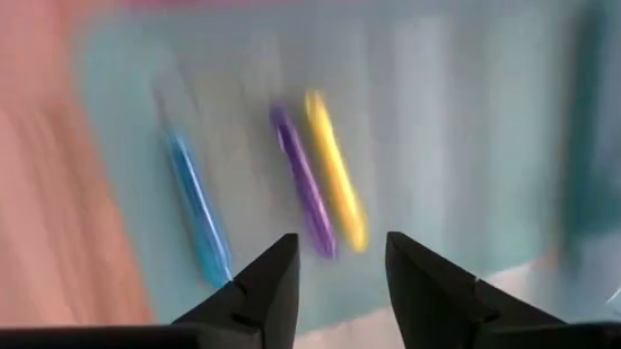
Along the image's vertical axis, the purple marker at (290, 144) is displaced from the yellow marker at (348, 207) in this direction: up.
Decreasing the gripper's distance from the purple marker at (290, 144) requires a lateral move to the left.
